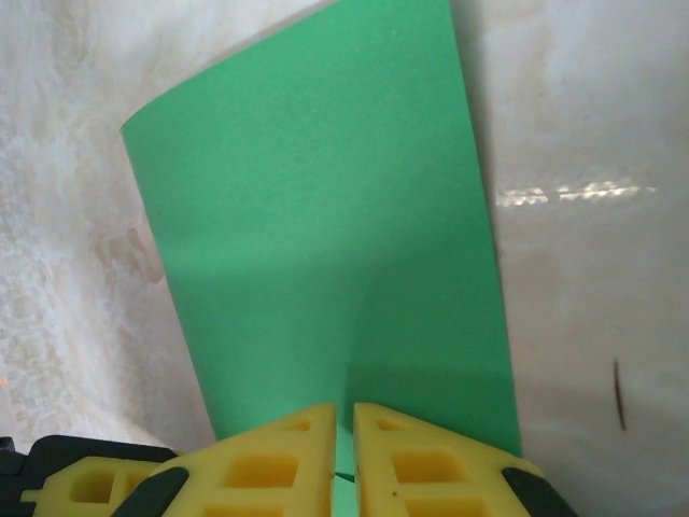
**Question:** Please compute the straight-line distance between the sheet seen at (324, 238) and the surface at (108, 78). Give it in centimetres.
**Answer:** 10.8 cm.

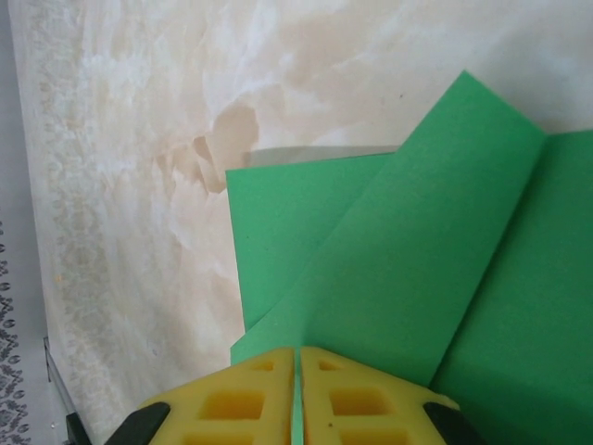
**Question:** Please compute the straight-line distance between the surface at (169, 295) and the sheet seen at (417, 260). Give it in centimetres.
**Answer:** 13.0 cm.

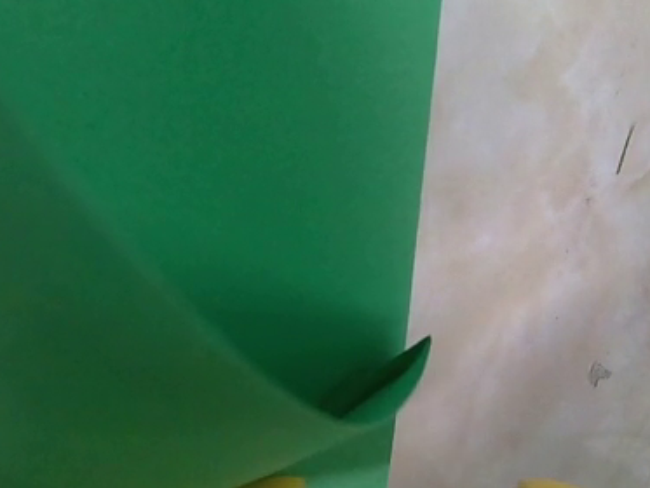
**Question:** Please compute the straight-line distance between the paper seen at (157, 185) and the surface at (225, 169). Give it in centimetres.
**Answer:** 0.7 cm.

